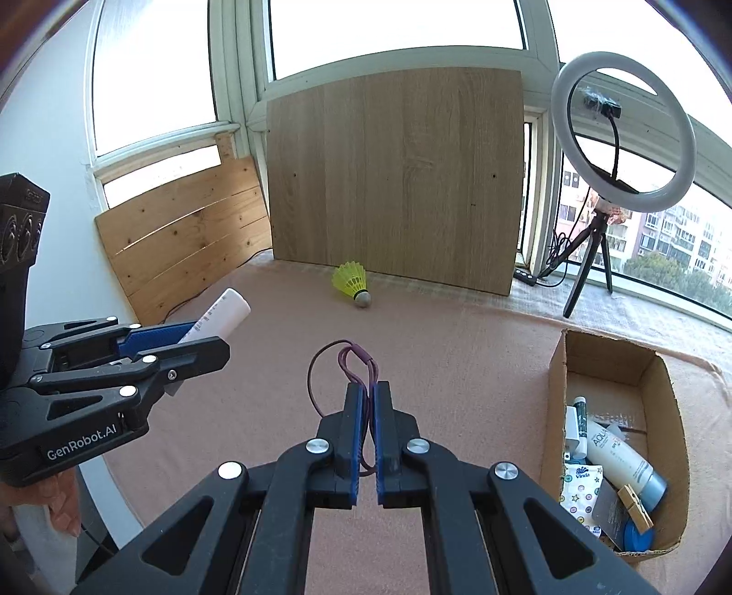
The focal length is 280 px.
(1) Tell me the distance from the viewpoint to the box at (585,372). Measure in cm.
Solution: 28.8 cm
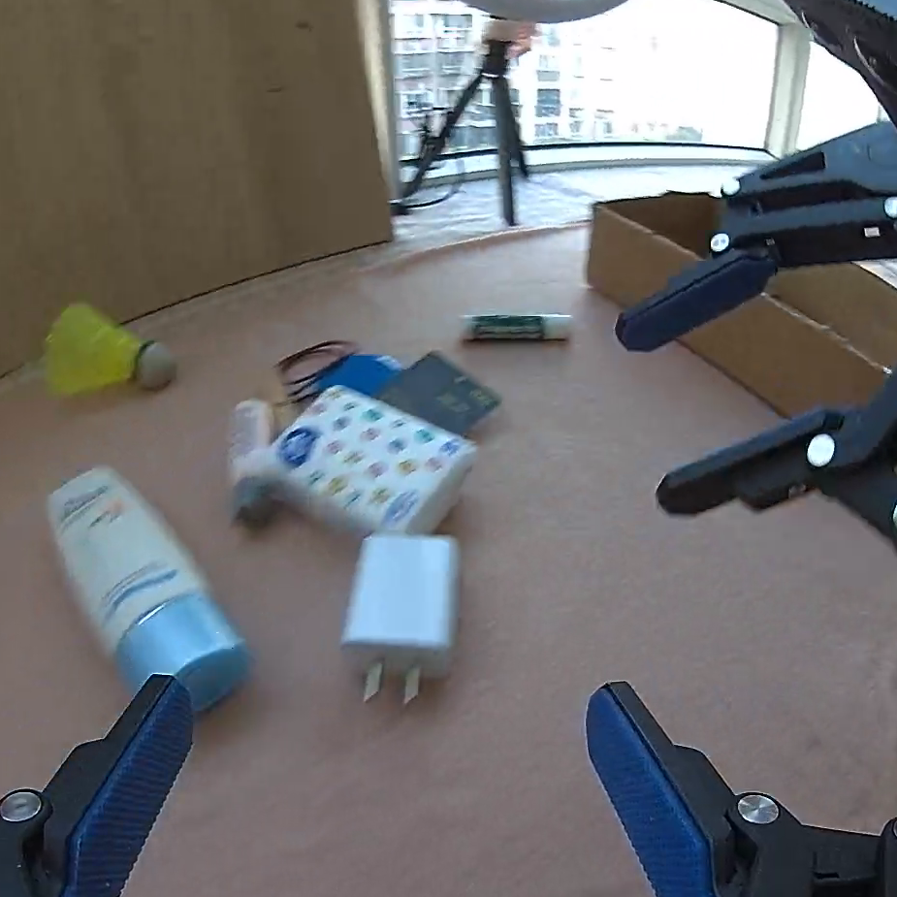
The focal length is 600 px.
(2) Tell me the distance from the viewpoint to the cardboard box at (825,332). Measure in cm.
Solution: 24.1 cm
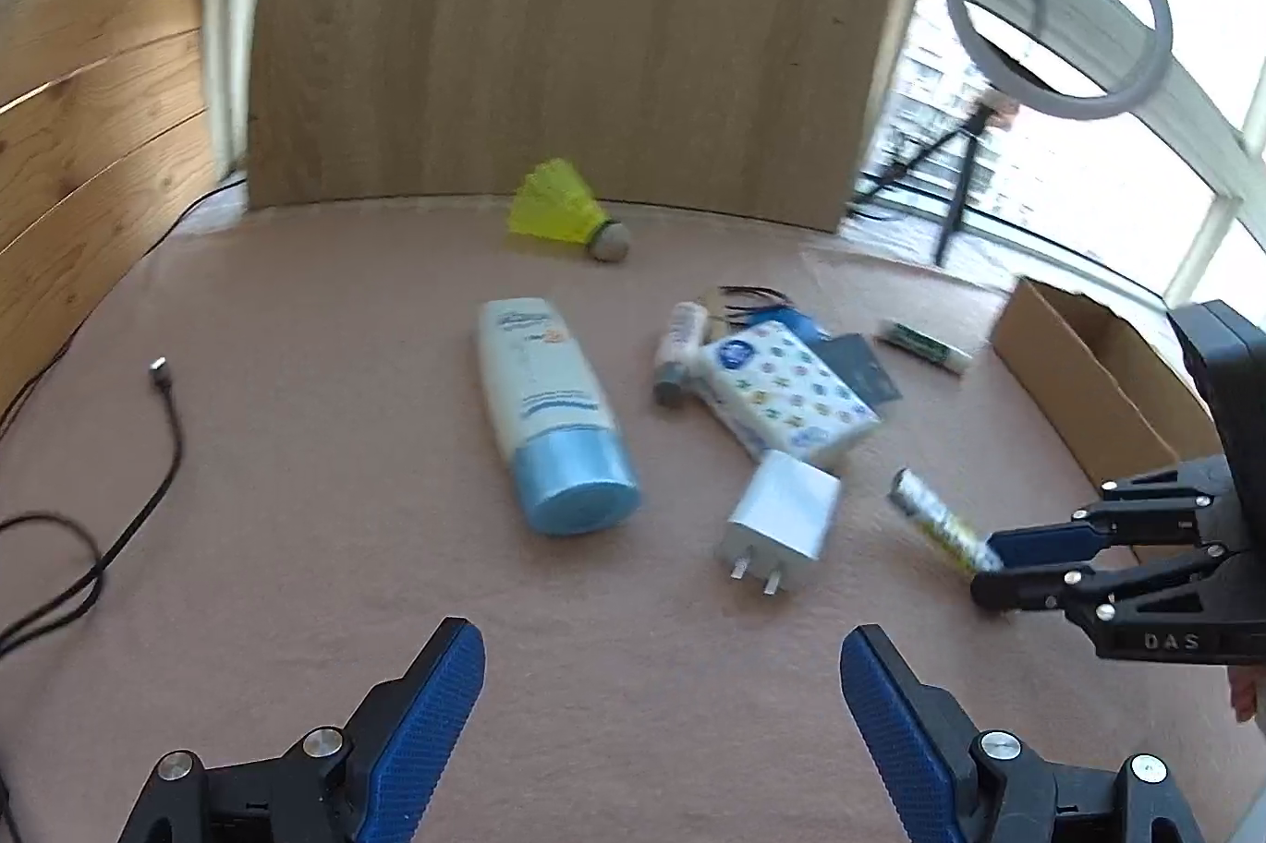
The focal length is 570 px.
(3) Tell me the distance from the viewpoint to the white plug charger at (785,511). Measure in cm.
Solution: 21.0 cm
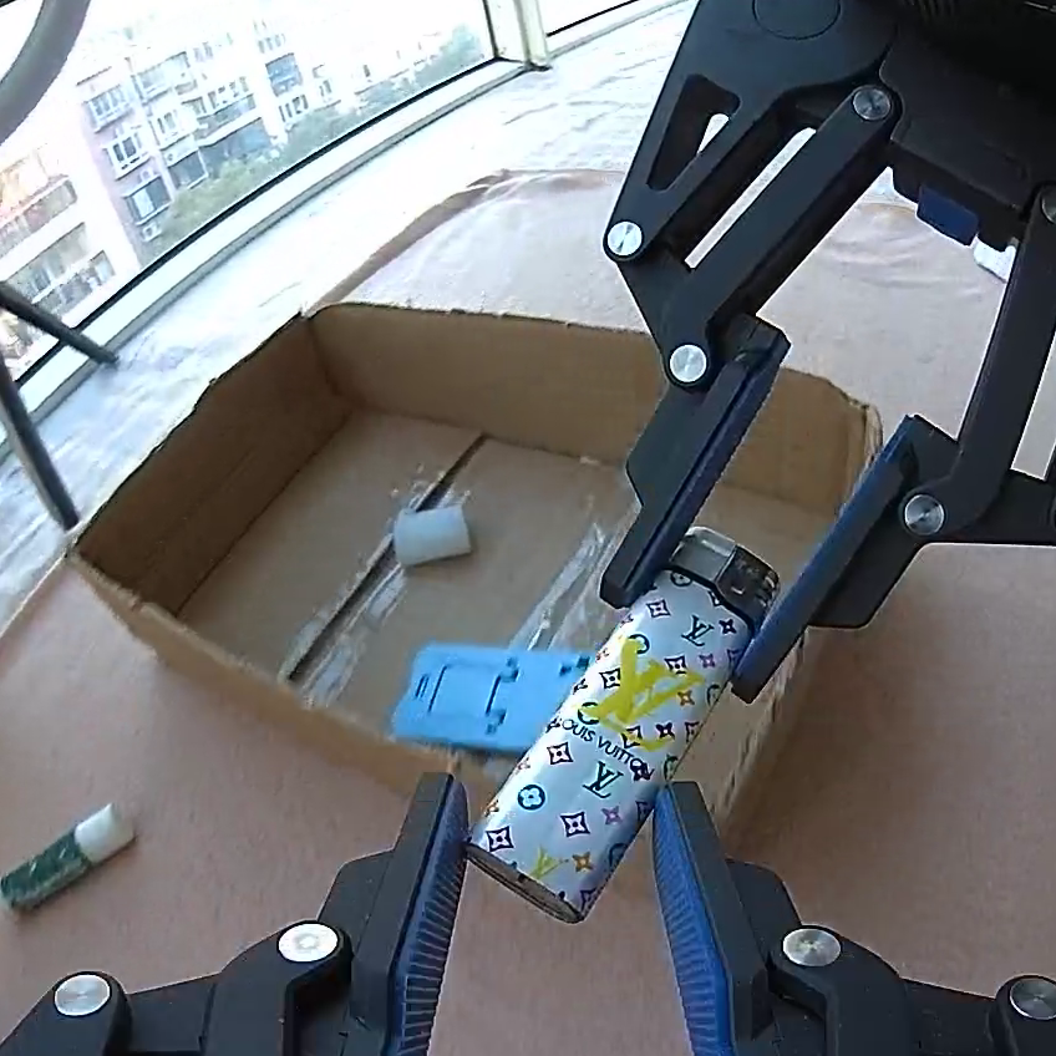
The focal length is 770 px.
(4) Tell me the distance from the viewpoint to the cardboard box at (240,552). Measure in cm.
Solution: 32.1 cm
